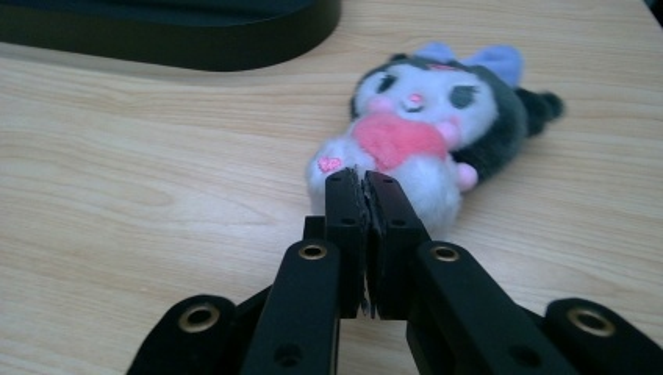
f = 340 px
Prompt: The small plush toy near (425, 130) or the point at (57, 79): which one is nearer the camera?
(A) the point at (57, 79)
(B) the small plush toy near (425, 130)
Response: (B) the small plush toy near (425, 130)

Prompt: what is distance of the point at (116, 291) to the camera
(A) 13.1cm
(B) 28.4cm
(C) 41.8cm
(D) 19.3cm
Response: (A) 13.1cm

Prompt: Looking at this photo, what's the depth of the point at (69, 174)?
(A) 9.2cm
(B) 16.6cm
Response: (B) 16.6cm

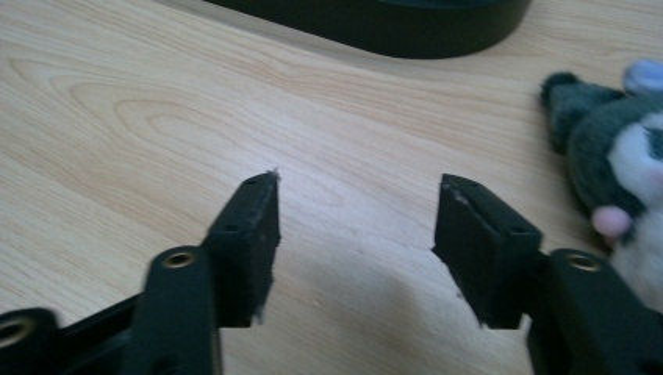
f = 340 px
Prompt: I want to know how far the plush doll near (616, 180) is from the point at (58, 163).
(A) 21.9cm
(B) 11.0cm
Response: (A) 21.9cm

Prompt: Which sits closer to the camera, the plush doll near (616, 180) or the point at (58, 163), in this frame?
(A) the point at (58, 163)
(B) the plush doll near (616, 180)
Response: (B) the plush doll near (616, 180)

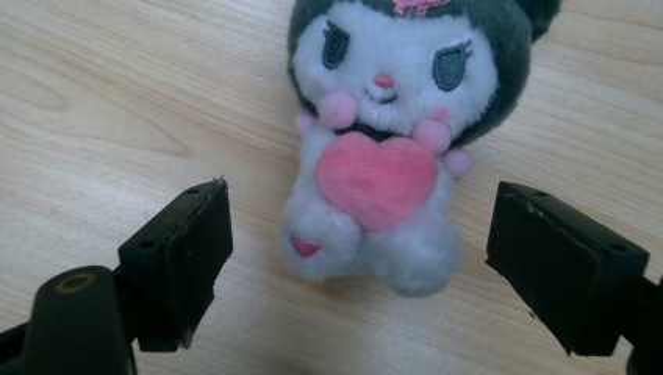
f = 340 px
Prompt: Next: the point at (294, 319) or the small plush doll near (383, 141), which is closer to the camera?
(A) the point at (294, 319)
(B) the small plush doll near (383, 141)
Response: (B) the small plush doll near (383, 141)

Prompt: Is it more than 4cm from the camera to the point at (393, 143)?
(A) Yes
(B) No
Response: (A) Yes

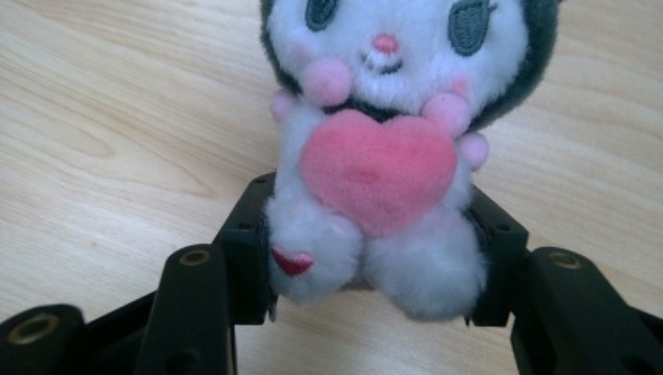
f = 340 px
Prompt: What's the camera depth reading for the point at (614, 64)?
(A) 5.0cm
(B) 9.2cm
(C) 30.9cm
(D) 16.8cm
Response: (D) 16.8cm

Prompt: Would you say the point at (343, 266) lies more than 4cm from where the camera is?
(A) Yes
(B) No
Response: (A) Yes

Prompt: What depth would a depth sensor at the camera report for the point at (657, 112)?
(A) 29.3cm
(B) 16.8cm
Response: (B) 16.8cm

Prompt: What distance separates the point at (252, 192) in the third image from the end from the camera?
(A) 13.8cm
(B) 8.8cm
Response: (B) 8.8cm

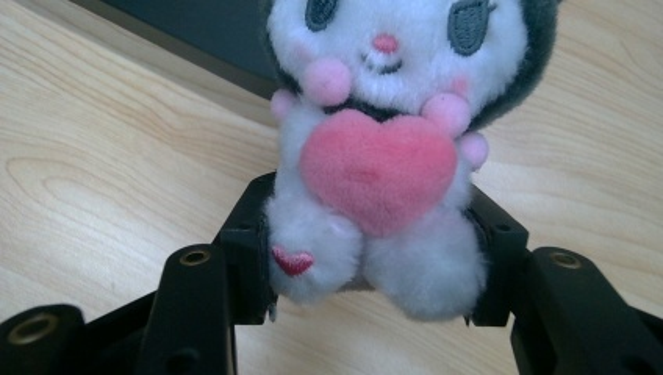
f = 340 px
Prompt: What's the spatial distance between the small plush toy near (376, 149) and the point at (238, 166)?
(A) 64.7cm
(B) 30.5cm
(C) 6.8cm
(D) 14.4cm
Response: (D) 14.4cm

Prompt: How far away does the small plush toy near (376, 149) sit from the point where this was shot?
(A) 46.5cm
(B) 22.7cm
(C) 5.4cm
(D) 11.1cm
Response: (C) 5.4cm

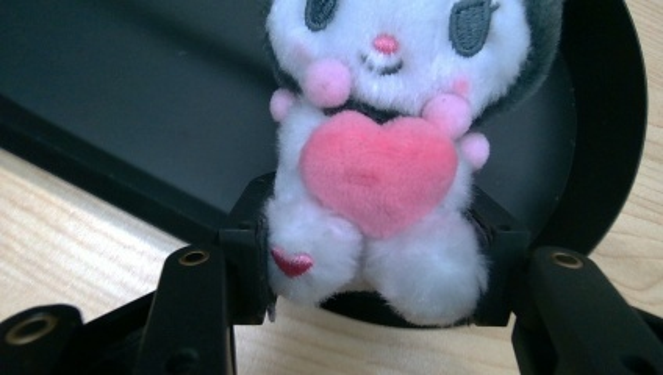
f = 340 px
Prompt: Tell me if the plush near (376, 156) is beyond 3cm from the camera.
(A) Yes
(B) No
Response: (A) Yes

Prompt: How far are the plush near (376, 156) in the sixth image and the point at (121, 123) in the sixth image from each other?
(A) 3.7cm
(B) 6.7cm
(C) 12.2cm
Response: (C) 12.2cm

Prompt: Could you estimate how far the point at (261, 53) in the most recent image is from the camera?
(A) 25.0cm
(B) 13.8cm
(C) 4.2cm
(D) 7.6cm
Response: (B) 13.8cm

